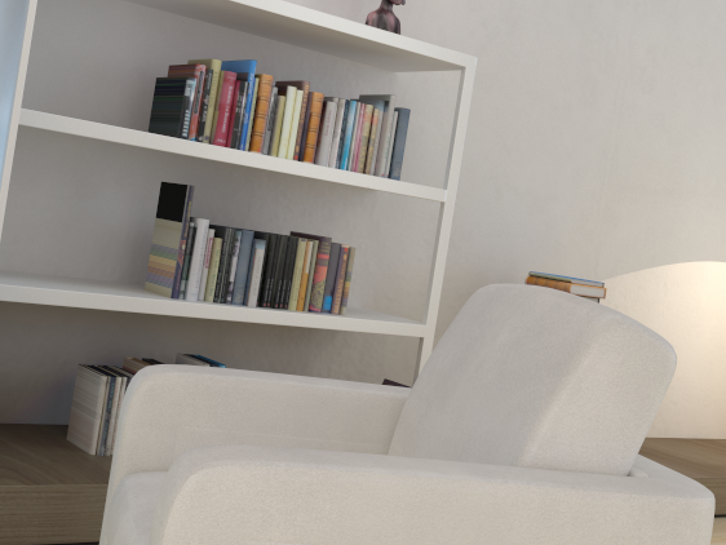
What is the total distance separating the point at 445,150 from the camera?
443 centimetres

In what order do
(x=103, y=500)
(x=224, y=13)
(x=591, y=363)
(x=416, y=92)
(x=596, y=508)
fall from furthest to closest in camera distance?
(x=416, y=92) > (x=224, y=13) > (x=103, y=500) > (x=591, y=363) > (x=596, y=508)

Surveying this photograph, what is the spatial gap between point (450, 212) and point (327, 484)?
233 cm

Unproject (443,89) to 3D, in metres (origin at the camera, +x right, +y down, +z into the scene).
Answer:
(0.31, -0.70, 4.39)

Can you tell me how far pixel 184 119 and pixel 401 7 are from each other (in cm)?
124

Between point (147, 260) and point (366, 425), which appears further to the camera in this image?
point (147, 260)

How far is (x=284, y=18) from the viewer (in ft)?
11.4

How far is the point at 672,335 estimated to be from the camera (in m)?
5.34

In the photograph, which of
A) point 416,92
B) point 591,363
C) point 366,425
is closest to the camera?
point 591,363

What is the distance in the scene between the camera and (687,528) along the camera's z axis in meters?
1.82

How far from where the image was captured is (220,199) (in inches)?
153

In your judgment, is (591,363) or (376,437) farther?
(376,437)

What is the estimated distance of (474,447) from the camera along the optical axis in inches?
80.0

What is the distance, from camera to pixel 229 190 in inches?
154

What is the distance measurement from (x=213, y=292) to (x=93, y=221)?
489 mm

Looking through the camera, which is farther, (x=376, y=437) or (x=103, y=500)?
(x=103, y=500)

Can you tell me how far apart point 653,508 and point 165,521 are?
75 cm

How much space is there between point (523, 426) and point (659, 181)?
138 inches

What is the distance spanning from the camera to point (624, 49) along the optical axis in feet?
16.2

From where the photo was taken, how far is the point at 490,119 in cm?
454

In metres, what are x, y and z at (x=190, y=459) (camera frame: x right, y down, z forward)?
(-0.24, 0.26, 1.64)

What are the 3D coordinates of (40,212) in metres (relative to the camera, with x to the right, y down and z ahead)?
(-0.99, -0.19, 3.55)

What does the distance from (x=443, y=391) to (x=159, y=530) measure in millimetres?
803
